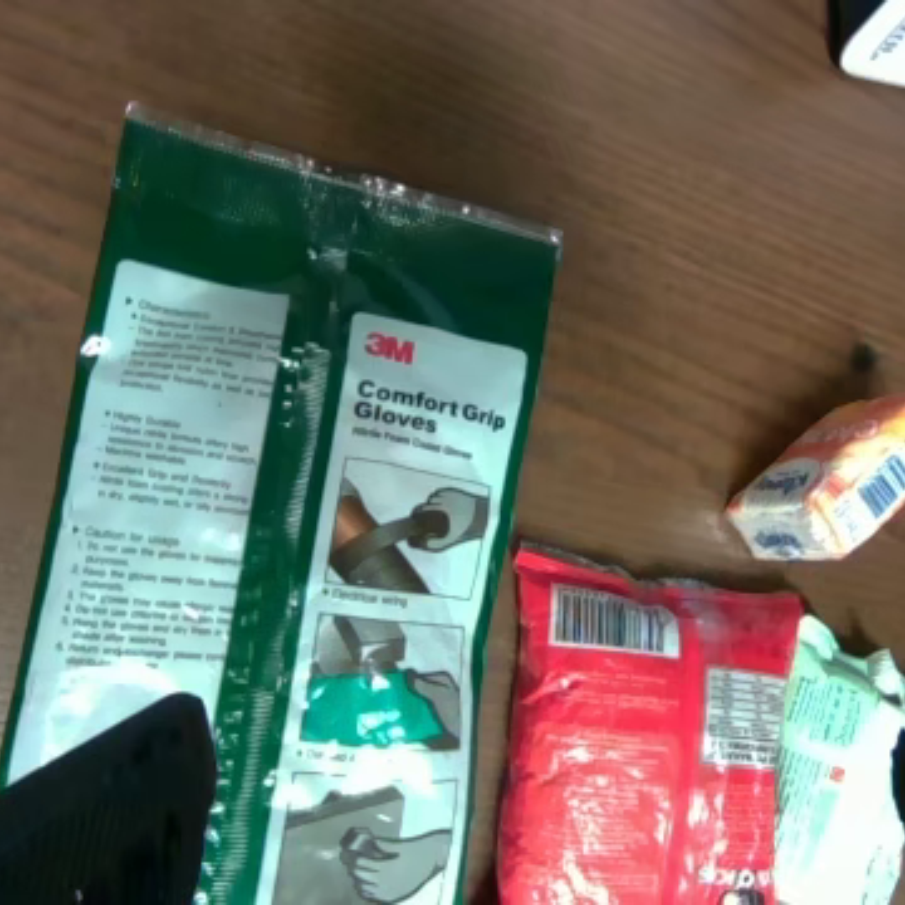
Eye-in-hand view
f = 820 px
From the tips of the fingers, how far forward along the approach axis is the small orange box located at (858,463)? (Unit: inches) 7
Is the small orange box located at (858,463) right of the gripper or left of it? right
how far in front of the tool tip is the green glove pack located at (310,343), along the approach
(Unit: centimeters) 17
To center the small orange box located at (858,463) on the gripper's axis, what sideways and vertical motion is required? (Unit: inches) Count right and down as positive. 4, 2
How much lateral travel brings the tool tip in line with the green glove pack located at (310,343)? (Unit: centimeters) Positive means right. -7
